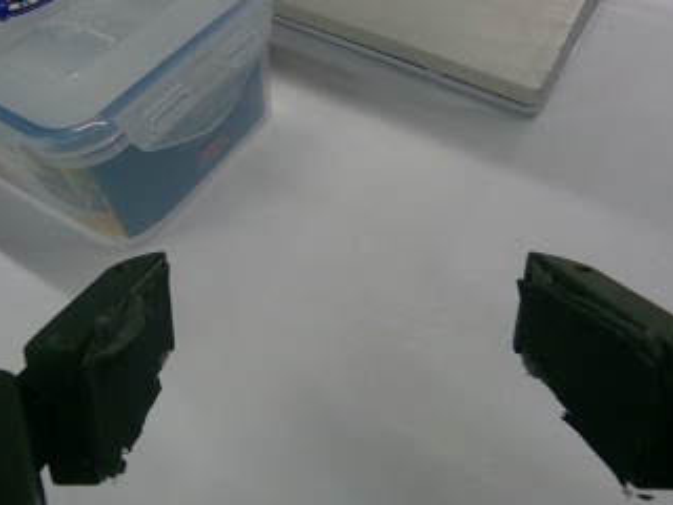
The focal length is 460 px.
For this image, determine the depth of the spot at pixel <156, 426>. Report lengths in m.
About 0.154 meters
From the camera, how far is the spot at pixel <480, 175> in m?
About 0.221 meters
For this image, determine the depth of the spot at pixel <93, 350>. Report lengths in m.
About 0.065 meters
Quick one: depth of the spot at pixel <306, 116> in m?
About 0.237 meters
